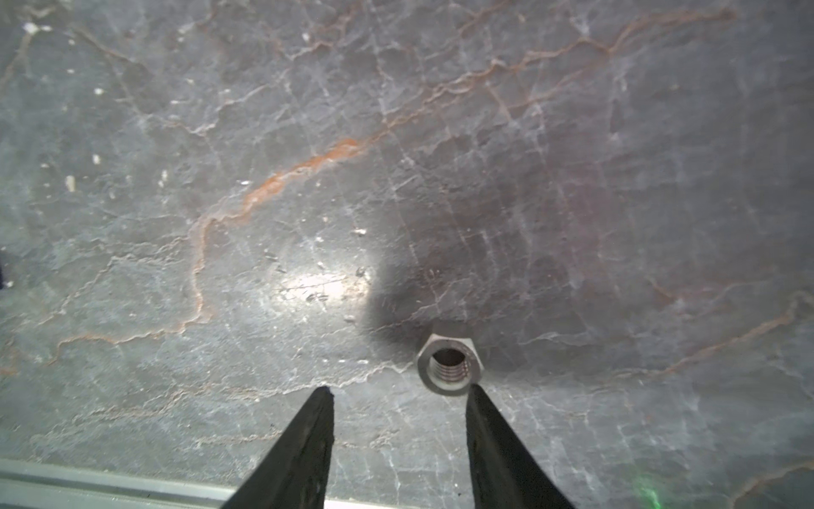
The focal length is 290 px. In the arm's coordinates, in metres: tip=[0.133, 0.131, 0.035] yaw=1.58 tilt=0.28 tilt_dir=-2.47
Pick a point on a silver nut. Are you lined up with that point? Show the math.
Silver nut: pixel (449, 368)
Spot straight below the gripper: (408, 354)
Gap right in the image ≈ 0.017 m
Gap up in the image ≈ -0.001 m
Image right, in the arm's axes = (cos(yaw), sin(yaw)) = (cos(1.58), sin(1.58)) = (-0.009, 1.000)
Image up, in the arm's axes = (-sin(yaw), cos(yaw)) = (-1.000, -0.009)
Move = gap right * image right + gap up * image up = 0.017 * (-0.009, 1.000) + (-0.001) * (-1.000, -0.009) = (0.001, 0.017) m
Goal = tip + move = (0.133, 0.131) + (0.001, 0.017) = (0.134, 0.148) m
Distance to move = sqrt(0.001^2 + 0.017^2) = 0.017 m
Lined up (within 0.02 m)? 0.017 < 0.02, so yes
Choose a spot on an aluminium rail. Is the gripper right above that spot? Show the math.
Aluminium rail: pixel (88, 480)
Spot straight below the gripper: (408, 354)
Gap right in the image ≈ -0.201 m
Gap up in the image ≈ -0.106 m
Image right, in the arm's axes = (cos(yaw), sin(yaw)) = (cos(1.58), sin(1.58)) = (-0.009, 1.000)
Image up, in the arm's axes = (-sin(yaw), cos(yaw)) = (-1.000, -0.009)
Move = gap right * image right + gap up * image up = -0.201 * (-0.009, 1.000) + (-0.106) * (-1.000, -0.009) = (0.108, -0.200) m
Goal = tip + move = (0.133, 0.131) + (0.108, -0.200) = (0.241, -0.069) m
Distance to move = sqrt(0.108^2 + (-0.200)^2) = 0.227 m
Lined up (within 0.02 m)? 0.227 >= 0.02, so no
